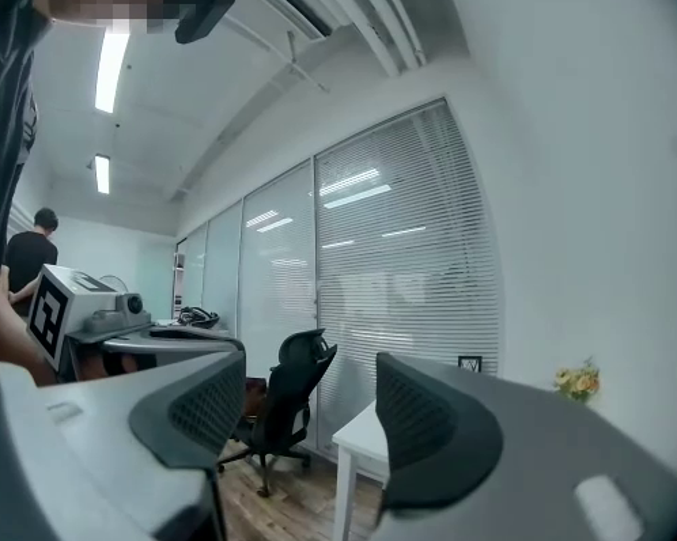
Which sits further from the lens, the spot at pixel [133, 302] or the black office chair at [286, 397]? Answer: the black office chair at [286, 397]
If you measured from the camera, would the spot at pixel [125, 242] or the spot at pixel [264, 326] be closer? Answer: the spot at pixel [264, 326]
Which lies at a shorter distance from the camera: the spot at pixel [348, 212] or the spot at pixel [393, 314]? Answer: the spot at pixel [393, 314]
What's the camera's distance to the spot at pixel [439, 151], in meters? Answer: 1.10 metres
depth from camera for the spot at pixel [363, 389]
In meters, please. Answer: 1.27 metres
Could you work out the distance between the black office chair at [286, 397] and the spot at pixel [125, 242], in meters? Answer: 4.92 metres
